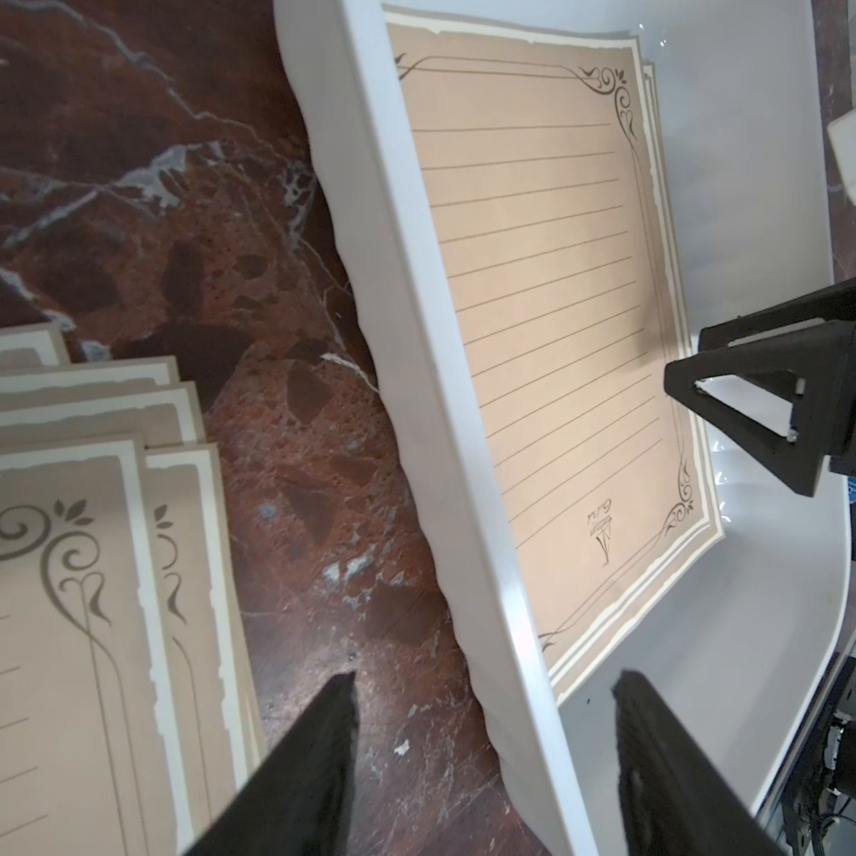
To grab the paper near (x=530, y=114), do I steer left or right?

right

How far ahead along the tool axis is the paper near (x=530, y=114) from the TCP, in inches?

~6.9 in

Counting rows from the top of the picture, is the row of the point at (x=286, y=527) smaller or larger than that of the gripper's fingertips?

smaller

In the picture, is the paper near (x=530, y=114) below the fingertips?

no

